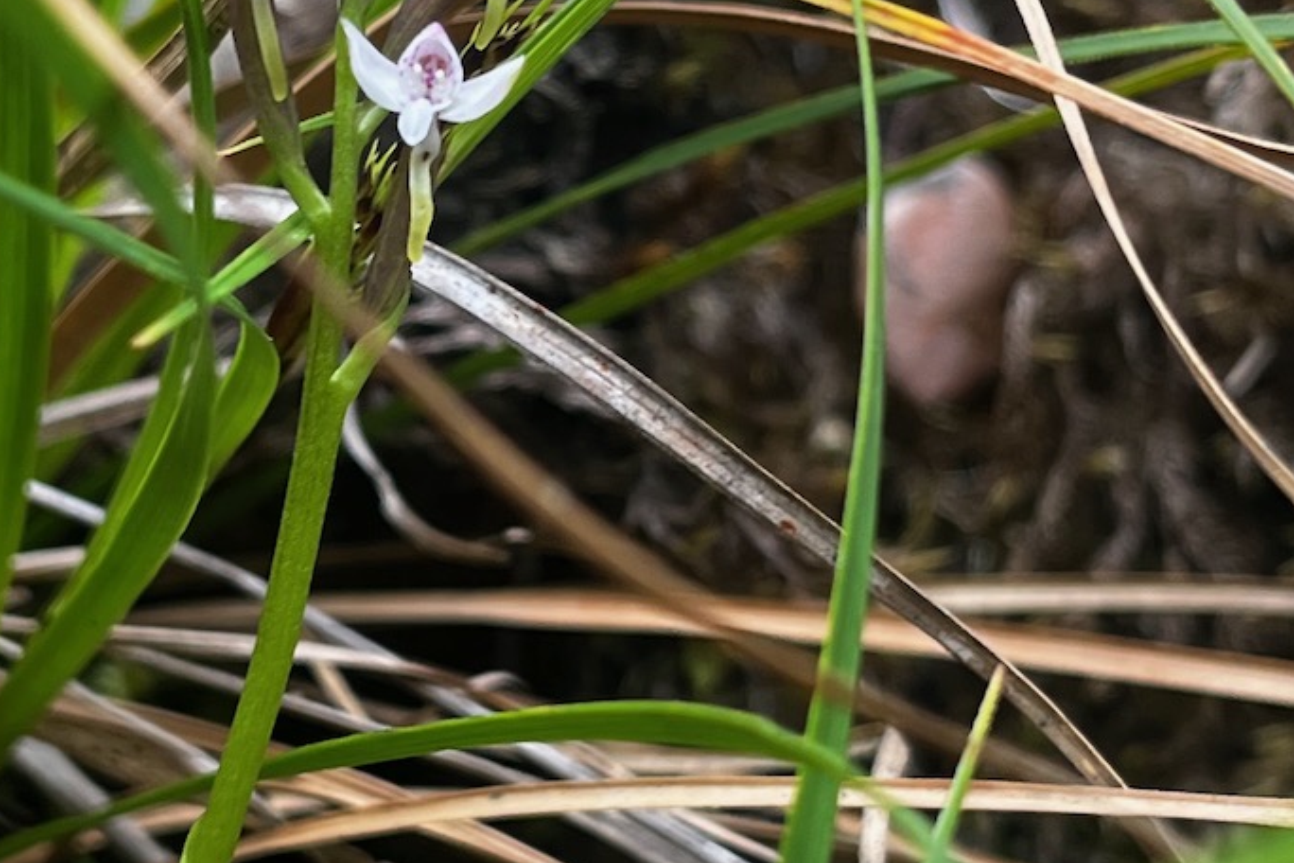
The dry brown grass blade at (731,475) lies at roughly eighteen centimetres from the camera.
